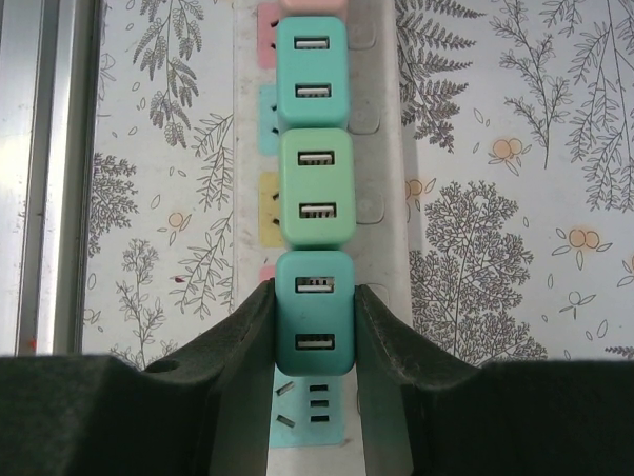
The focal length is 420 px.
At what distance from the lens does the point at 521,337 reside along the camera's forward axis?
0.688 ft

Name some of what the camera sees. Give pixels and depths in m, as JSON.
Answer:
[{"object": "green charger plug", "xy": [317, 189], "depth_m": 0.138}, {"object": "teal charger plug", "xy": [315, 325], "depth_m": 0.131}, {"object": "bare socket", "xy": [303, 410], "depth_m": 0.174}, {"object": "white power strip", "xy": [388, 199], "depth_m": 0.186}]

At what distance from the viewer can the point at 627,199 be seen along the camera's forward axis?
8.64 inches

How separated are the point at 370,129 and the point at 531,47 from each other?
0.386ft

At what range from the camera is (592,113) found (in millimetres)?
225

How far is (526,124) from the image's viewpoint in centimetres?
22.3

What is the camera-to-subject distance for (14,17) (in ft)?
0.743

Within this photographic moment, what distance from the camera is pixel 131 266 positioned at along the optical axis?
210mm

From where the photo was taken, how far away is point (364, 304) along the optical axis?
0.119 metres

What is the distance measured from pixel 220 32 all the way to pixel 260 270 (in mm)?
138

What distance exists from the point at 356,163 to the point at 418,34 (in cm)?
9.8

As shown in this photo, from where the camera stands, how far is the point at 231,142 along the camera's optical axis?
0.219 meters

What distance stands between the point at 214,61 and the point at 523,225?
7.38 inches

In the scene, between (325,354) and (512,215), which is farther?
(512,215)

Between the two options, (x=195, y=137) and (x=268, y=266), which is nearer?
(x=268, y=266)

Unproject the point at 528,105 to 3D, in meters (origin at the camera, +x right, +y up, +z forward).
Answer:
(0.116, 0.073, 0.225)

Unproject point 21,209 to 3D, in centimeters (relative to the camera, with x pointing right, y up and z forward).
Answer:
(-15.3, 1.5, 21.4)
